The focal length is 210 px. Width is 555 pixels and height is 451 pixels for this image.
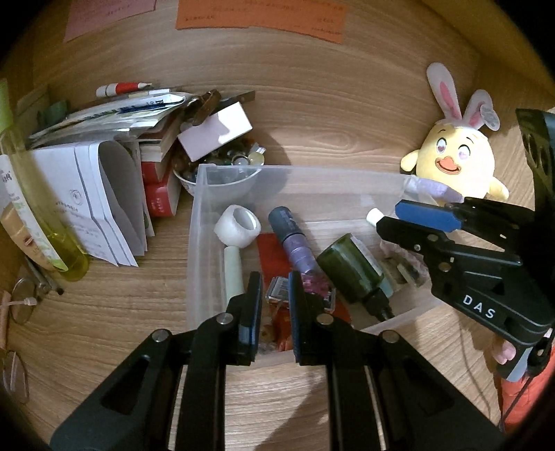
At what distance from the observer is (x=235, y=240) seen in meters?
0.19

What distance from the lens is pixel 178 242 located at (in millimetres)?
211

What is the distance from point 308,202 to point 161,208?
0.16m

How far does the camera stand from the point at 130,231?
16.1 centimetres

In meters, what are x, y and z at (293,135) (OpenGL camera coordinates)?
(0.023, 0.128, -0.290)

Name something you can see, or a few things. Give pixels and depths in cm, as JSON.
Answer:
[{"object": "pale stick-shaped tube", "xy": [233, 273], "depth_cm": 17.4}, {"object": "black nozzle", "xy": [378, 304], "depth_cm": 15.8}, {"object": "red card", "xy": [273, 256], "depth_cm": 20.2}, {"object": "small printed packet", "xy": [277, 293], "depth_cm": 15.2}]

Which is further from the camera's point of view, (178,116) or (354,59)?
(354,59)

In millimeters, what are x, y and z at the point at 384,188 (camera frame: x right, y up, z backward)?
(133, 44, -240)

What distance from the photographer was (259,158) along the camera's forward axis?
0.24 meters

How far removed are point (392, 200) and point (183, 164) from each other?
26.5cm

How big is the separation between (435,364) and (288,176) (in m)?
0.25

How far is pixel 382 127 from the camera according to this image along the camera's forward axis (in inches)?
11.81

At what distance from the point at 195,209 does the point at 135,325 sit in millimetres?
120

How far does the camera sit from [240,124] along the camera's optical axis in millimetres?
196

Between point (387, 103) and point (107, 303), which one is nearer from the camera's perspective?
point (107, 303)

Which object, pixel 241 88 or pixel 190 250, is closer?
pixel 190 250

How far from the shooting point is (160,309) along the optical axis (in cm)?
15.7

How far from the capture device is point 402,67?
0.725 ft
